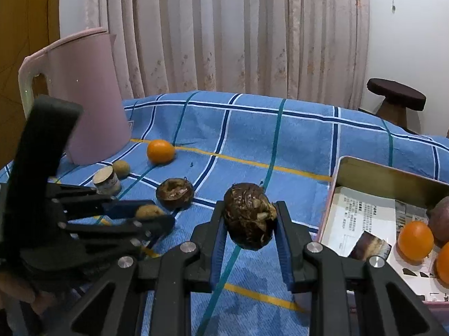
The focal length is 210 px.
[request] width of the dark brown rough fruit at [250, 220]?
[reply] 2.7cm
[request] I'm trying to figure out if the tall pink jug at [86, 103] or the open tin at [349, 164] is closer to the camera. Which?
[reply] The open tin
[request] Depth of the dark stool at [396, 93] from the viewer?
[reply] 138.3cm
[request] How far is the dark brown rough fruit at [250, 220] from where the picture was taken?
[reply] 10.0cm
